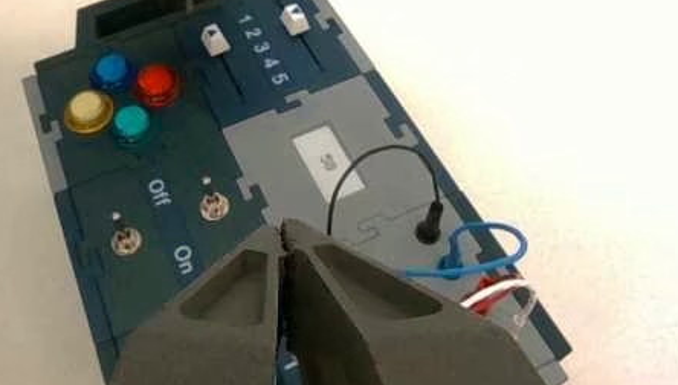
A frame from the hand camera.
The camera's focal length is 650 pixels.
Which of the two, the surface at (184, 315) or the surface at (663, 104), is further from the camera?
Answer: That's the surface at (663, 104).
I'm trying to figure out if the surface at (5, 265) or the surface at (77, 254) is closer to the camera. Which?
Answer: The surface at (77, 254), I think.
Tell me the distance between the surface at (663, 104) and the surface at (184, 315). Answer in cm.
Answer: About 51.9 centimeters.
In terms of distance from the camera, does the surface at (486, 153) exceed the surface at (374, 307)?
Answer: yes
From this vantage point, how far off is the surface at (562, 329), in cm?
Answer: I'd say 44.3 centimeters.
